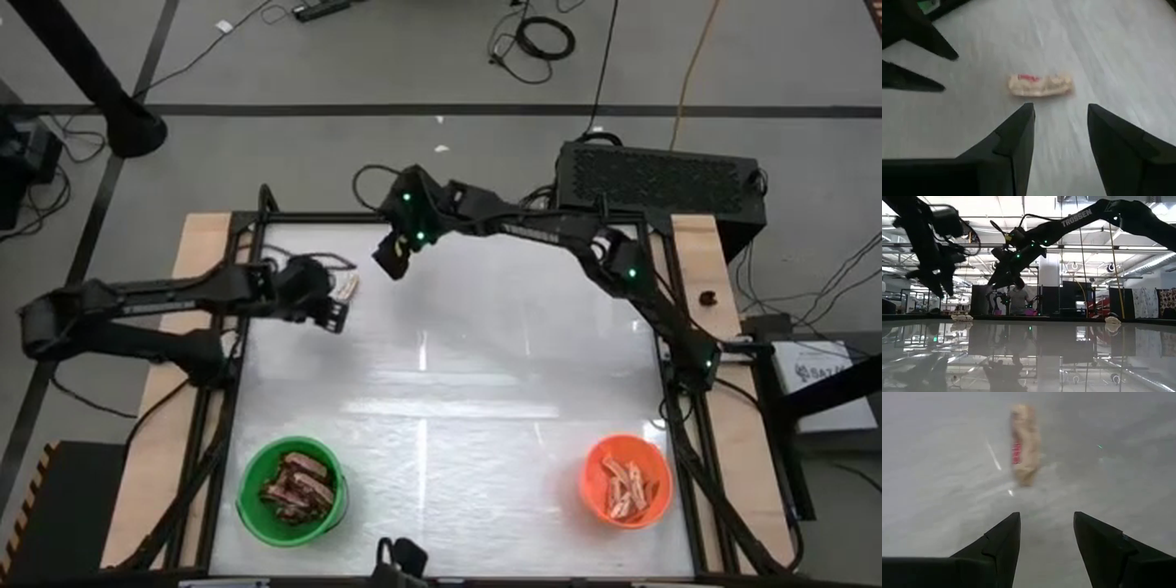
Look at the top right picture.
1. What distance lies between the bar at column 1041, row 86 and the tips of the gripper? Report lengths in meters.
It's 0.128 meters.
